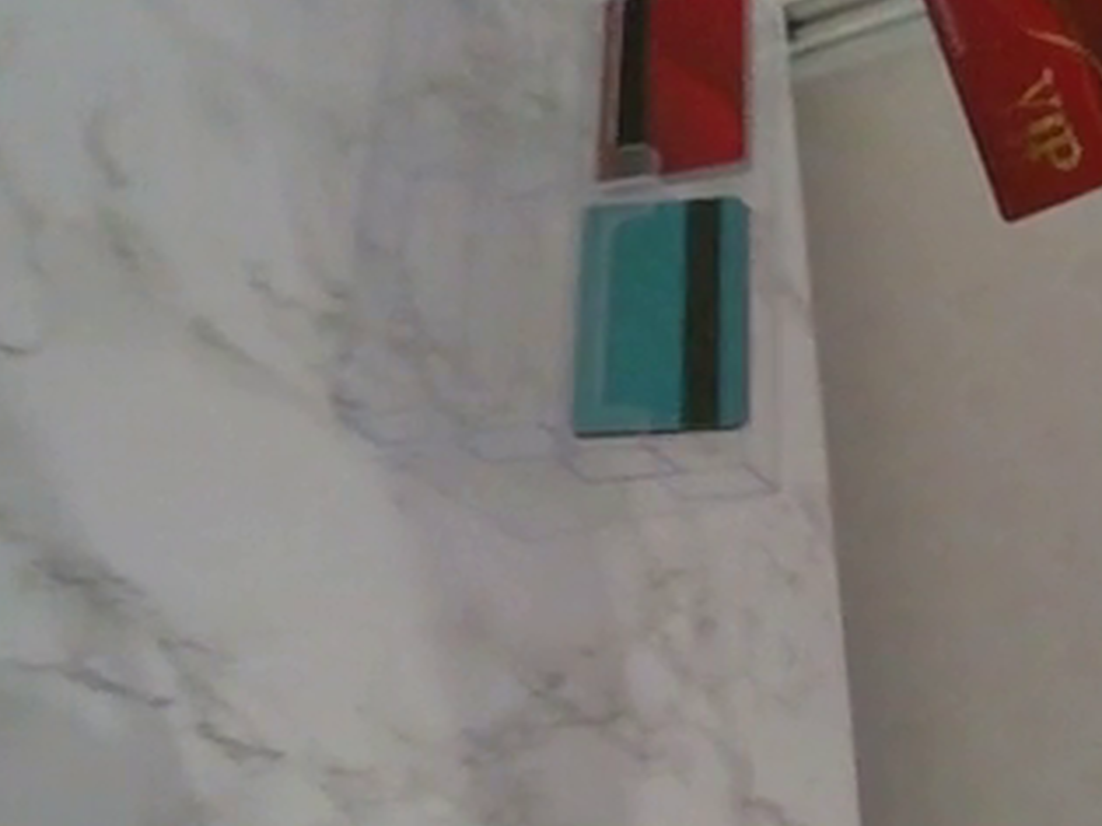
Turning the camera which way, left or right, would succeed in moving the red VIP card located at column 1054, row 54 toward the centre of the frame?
Right
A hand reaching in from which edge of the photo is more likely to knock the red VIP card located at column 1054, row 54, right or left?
Right
